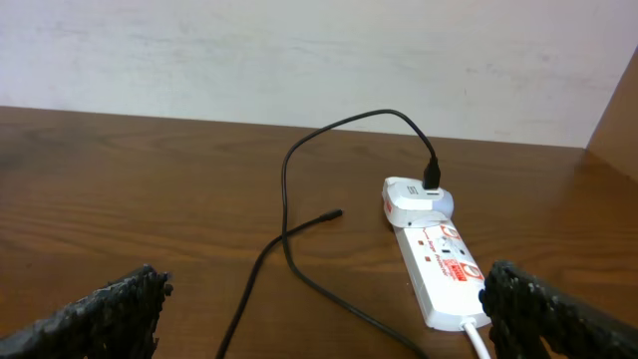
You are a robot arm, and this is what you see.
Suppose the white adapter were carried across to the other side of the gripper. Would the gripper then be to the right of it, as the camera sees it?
Yes.

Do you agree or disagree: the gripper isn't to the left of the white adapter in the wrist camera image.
Disagree.

